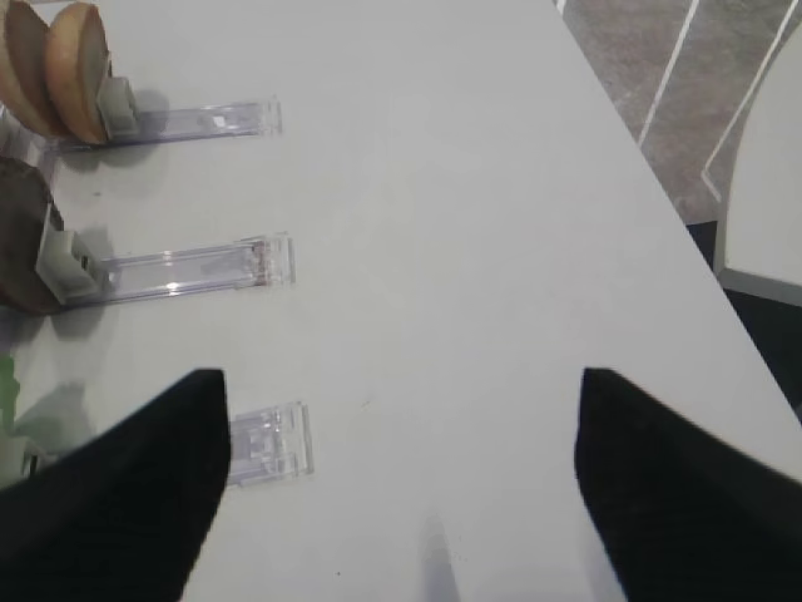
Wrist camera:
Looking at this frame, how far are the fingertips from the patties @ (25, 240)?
30.7 cm
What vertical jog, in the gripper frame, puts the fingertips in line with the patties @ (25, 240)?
3.6 cm down
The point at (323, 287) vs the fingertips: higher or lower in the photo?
higher
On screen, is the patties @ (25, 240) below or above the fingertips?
above
